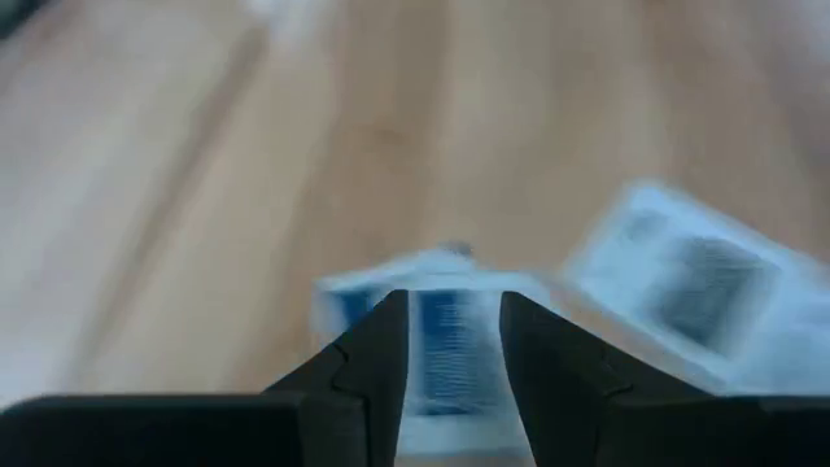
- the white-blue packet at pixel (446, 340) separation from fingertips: 2.3 centimeters
